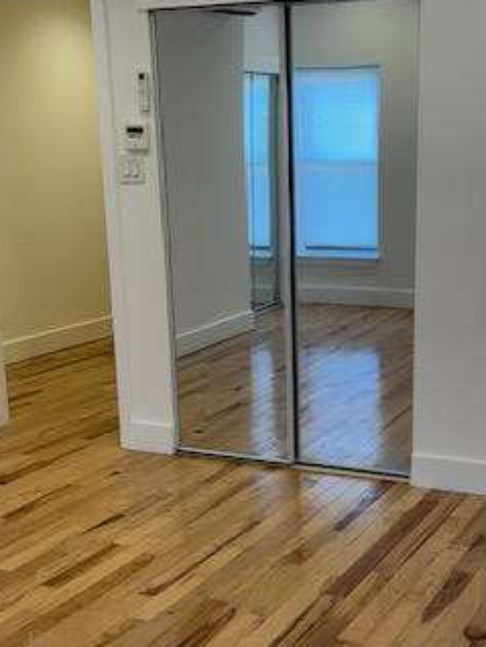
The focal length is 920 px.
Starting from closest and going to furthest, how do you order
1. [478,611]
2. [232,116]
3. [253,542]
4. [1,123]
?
[478,611] → [253,542] → [232,116] → [1,123]

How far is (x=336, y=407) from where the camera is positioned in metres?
4.60

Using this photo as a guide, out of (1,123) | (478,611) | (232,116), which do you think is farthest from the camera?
(1,123)

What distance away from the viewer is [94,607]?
302 centimetres

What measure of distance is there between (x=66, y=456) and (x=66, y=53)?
3544 millimetres

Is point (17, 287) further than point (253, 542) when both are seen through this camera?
Yes

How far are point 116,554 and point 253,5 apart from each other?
91.8 inches

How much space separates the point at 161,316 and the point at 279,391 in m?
0.68

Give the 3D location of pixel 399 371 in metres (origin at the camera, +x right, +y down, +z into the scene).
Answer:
(0.74, 0.23, 4.34)

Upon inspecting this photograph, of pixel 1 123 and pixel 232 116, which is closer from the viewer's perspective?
pixel 232 116

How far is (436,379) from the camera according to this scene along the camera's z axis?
392 cm

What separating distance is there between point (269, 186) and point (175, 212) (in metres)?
0.49

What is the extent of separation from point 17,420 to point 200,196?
1.75m

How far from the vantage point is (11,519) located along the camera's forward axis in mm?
3819

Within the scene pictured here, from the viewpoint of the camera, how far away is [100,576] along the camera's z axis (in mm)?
3245

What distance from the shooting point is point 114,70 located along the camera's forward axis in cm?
440

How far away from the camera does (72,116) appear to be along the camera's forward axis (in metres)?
7.11

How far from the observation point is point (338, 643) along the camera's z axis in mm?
2705

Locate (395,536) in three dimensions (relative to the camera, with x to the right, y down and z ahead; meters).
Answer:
(0.59, 0.82, 3.48)

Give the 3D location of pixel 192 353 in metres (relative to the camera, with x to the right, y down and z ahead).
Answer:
(-0.25, 0.15, 4.63)

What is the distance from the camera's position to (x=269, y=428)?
15.0 feet

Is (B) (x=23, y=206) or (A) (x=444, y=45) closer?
(A) (x=444, y=45)

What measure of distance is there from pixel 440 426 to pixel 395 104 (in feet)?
4.54
